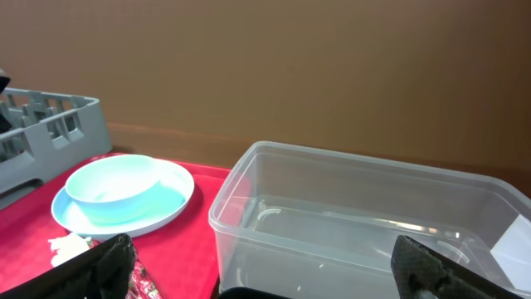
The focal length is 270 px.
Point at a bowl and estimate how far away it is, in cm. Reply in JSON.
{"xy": [111, 187], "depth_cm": 41.1}
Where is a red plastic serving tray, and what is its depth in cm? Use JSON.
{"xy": [176, 249], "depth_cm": 32.0}
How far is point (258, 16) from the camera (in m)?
0.52
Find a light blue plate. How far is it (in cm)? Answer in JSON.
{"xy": [174, 194], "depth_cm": 40.0}
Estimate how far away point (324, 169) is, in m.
0.36
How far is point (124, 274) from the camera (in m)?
0.09
